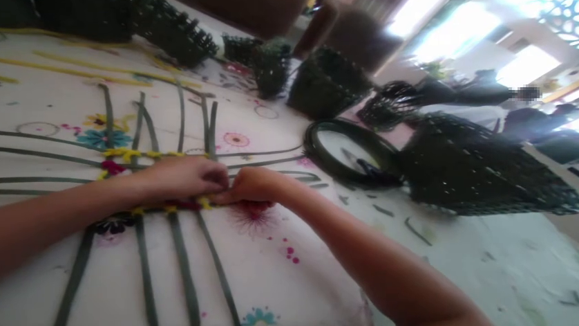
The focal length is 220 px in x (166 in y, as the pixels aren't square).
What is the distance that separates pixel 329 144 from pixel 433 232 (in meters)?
0.35

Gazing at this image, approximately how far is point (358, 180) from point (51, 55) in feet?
2.21

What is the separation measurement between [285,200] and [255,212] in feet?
0.26

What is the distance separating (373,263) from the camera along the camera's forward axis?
0.673ft

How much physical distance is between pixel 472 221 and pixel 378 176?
32.5 centimetres

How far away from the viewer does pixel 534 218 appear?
0.79 metres

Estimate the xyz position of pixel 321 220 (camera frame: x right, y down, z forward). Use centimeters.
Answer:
(3.4, 8.1, 22.8)

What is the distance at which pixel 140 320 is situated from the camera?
169 mm

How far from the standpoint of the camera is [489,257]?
1.568ft

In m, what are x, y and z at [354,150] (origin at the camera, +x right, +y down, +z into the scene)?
(0.171, -0.043, 0.591)

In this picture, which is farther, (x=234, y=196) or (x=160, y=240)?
(x=234, y=196)

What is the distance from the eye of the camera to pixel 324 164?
1.542 feet

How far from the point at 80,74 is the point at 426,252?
77.4 cm

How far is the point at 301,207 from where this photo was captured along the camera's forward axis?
237mm

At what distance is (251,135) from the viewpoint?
0.45 meters

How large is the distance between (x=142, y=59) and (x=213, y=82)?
0.545ft

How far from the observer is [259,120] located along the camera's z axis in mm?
513

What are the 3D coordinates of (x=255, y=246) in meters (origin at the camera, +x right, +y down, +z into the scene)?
(-0.045, 0.146, 0.272)

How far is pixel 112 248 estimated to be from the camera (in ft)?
0.67
